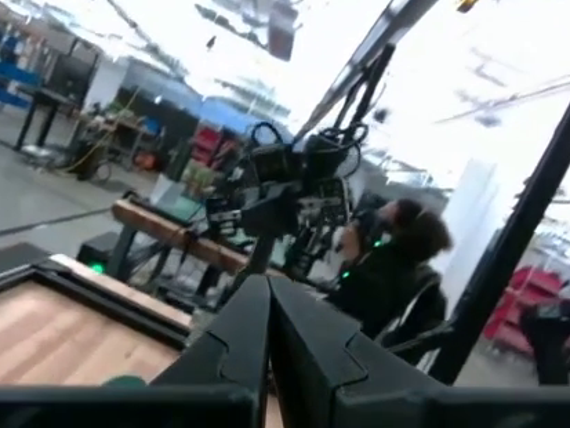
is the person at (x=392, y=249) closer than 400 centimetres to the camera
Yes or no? Yes
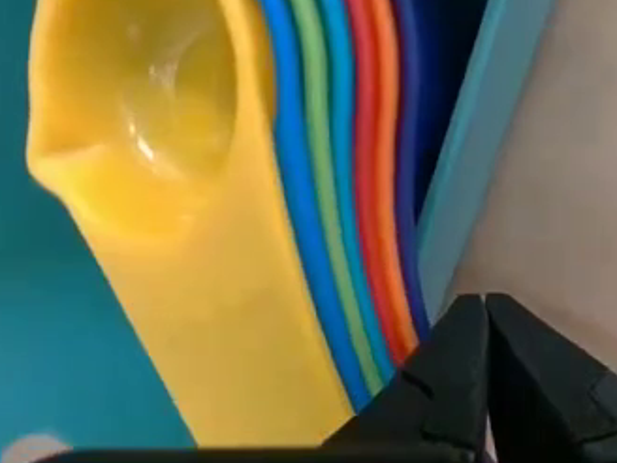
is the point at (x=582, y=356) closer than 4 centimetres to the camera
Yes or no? No
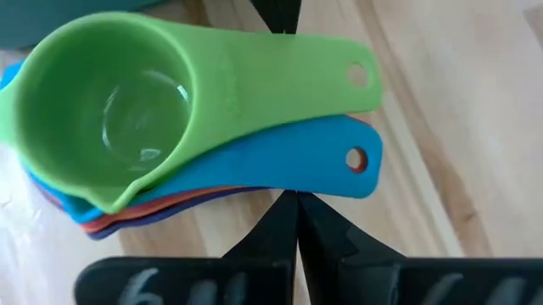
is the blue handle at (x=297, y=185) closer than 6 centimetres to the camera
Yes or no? No
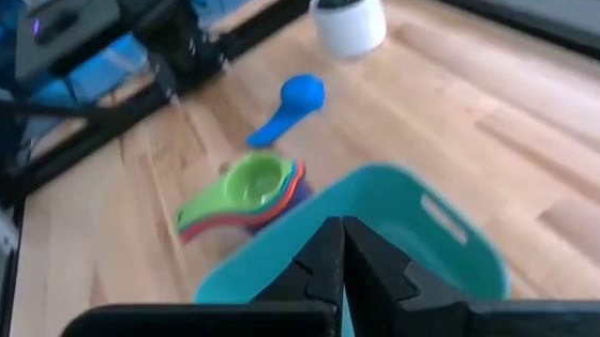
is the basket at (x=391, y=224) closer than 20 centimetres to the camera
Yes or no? No
